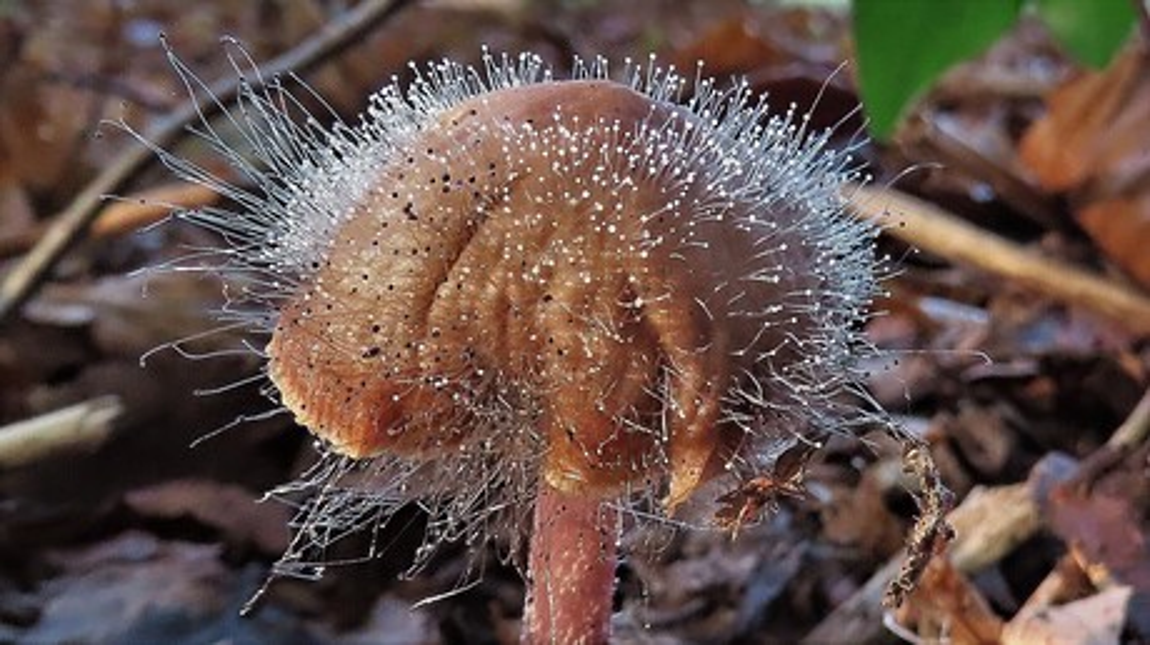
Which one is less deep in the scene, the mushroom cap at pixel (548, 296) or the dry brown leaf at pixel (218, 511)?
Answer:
The mushroom cap, by the look of it.
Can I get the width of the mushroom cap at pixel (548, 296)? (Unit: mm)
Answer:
About 38 mm, judging by the image.
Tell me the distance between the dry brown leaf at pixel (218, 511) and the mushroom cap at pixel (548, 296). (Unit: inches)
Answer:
About 2.8 in, straight-line.
